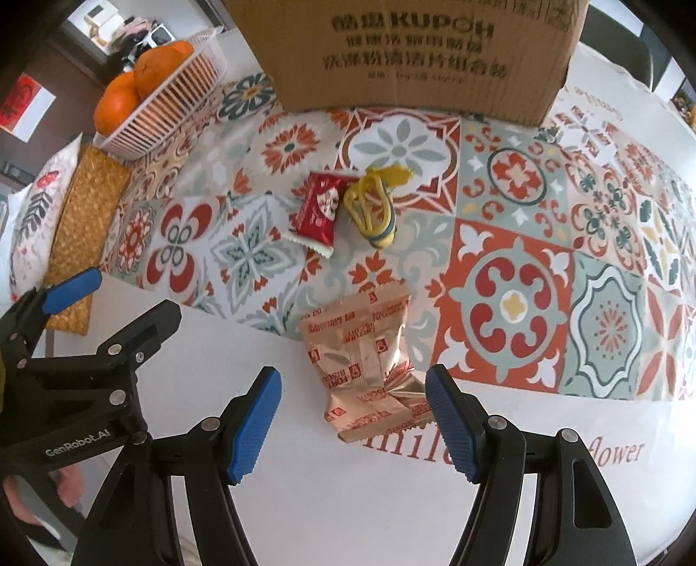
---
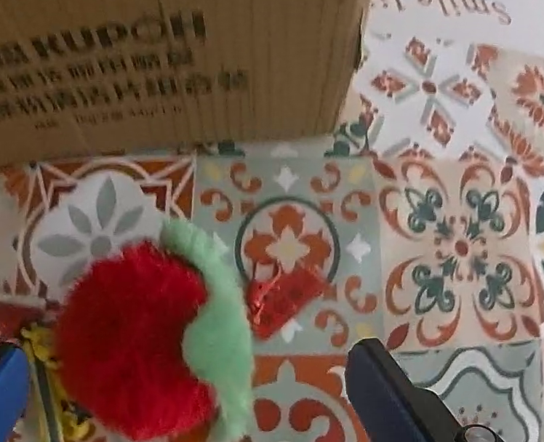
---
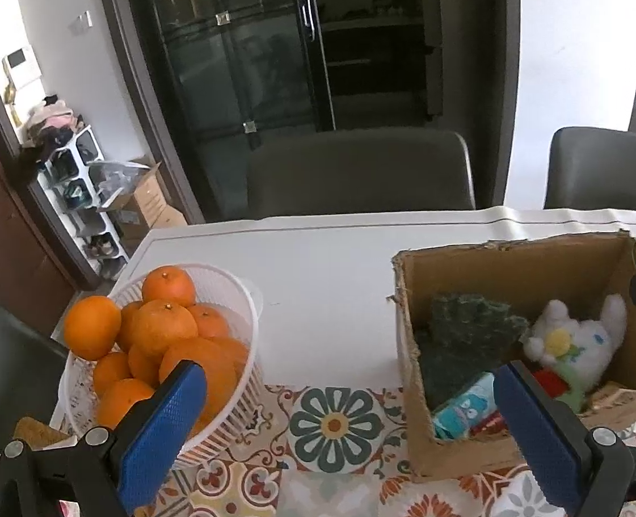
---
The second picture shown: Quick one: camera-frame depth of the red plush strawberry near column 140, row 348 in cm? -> 13.7 cm.
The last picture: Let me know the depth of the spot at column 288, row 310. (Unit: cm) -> 43.8 cm.
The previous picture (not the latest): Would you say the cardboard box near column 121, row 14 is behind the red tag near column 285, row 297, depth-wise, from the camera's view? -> No.
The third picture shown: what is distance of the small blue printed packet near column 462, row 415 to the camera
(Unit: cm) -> 24.3 cm.
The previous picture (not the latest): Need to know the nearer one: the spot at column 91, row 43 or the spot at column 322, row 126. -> The spot at column 91, row 43.
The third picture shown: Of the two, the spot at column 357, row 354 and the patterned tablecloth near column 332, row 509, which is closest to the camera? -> The patterned tablecloth near column 332, row 509.
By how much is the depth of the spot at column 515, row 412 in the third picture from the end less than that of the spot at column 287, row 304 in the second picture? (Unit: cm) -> 7.0 cm.
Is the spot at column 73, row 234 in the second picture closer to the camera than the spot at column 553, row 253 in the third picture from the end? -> No.
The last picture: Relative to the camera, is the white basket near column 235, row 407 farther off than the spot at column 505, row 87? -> No.
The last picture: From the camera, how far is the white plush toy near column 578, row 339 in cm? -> 24.6 cm.
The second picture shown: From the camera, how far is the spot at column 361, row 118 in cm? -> 24.2 cm.
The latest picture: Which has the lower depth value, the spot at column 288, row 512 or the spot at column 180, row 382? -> The spot at column 180, row 382.
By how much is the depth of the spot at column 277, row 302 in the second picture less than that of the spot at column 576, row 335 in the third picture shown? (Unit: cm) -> 4.6 cm.
